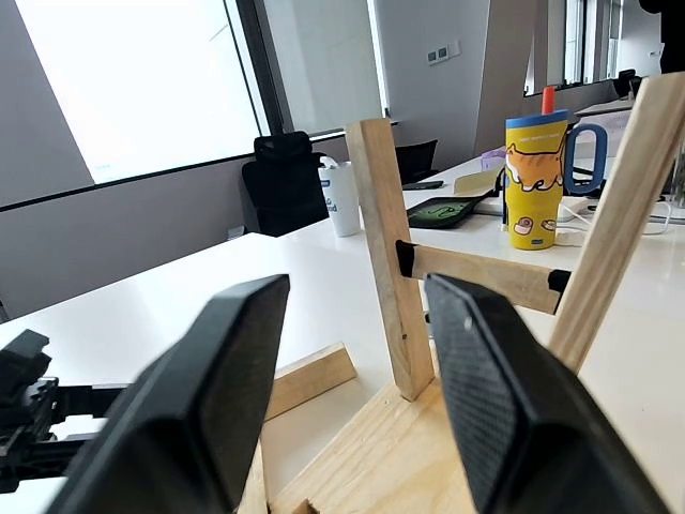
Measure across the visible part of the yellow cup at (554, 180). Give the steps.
Physical size: about 19.5 cm
Edge pixels: (554, 239), (556, 111)
Size in pixels = sqrt((556 - 554)^2 + (239 - 111)^2) = 128 px
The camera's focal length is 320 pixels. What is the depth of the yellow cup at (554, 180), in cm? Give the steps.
Distance from the camera = focal length * physical size / size in pixels = 320 * 19.5 / 128 = 48.8 cm
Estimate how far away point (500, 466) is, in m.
0.058
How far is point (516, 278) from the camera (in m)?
0.192
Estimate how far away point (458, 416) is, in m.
0.077
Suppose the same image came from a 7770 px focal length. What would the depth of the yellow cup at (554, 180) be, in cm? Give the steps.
Distance from the camera = focal length * physical size / size in pixels = 7770 * 19.5 / 128 = 1183.7 cm
